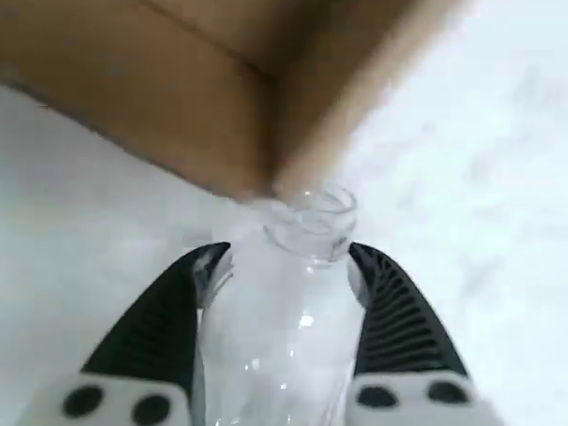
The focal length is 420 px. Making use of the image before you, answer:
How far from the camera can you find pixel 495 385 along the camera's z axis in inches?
6.12

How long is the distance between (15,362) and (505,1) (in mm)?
192

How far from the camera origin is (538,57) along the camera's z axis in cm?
9.8

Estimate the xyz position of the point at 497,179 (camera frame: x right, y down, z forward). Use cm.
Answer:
(5.9, -0.9, 11.4)

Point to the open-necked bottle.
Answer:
(301, 304)

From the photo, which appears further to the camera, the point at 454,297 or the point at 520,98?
the point at 454,297

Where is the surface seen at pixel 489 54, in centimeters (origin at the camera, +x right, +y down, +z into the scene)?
(4.9, -3.8, 9.8)

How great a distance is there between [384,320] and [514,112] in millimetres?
62

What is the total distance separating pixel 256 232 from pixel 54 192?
0.058m

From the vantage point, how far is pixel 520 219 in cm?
12.0

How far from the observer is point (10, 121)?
11.1 cm

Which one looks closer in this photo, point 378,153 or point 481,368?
point 378,153

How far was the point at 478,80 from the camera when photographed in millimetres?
102

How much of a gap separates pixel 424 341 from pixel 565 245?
65 mm

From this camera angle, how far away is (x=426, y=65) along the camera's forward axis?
10.0 centimetres

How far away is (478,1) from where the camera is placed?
9.2 cm

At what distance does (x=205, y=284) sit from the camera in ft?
0.378
